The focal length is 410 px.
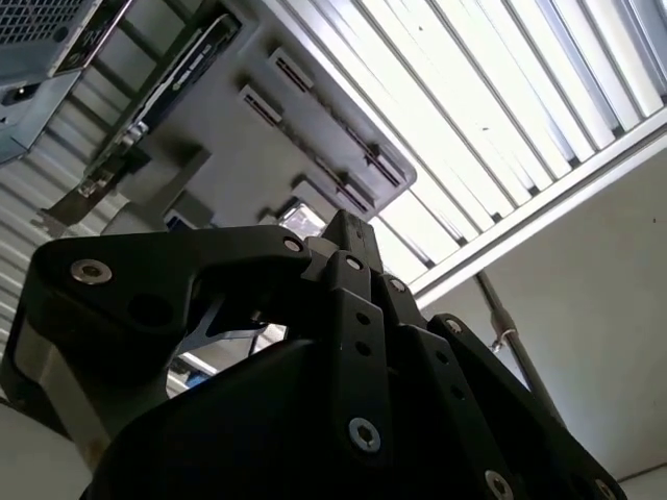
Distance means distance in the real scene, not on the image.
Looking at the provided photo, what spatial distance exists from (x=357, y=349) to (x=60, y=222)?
0.823 ft

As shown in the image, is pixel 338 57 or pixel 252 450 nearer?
pixel 252 450

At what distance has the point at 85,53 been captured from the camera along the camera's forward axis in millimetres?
299

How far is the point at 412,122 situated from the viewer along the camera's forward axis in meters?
0.34

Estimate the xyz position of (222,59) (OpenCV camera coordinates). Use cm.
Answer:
(-8.4, -14.5, 31.4)

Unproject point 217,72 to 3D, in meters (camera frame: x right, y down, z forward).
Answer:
(-0.089, -0.137, 0.318)

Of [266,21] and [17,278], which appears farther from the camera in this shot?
[17,278]

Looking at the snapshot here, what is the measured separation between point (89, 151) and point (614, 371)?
1.25m

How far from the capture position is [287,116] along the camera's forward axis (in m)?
0.34

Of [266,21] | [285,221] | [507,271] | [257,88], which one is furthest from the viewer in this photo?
[507,271]

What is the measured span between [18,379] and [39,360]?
1.0 centimetres

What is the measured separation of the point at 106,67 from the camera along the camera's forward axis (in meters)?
0.33

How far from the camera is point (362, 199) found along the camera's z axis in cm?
34.9

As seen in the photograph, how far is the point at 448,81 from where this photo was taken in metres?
0.33

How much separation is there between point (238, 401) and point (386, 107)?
12.26 inches

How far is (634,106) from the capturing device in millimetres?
338

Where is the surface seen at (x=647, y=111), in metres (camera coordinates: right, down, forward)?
(0.262, -0.114, 0.339)

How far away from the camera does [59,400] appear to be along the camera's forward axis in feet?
0.23

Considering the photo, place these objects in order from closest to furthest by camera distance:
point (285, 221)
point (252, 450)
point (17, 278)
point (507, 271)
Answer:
point (252, 450) < point (285, 221) < point (17, 278) < point (507, 271)

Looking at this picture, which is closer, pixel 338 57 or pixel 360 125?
pixel 338 57

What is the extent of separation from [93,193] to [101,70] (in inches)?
4.18

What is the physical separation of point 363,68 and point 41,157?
29.4 centimetres

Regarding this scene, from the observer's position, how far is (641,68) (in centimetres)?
32.2
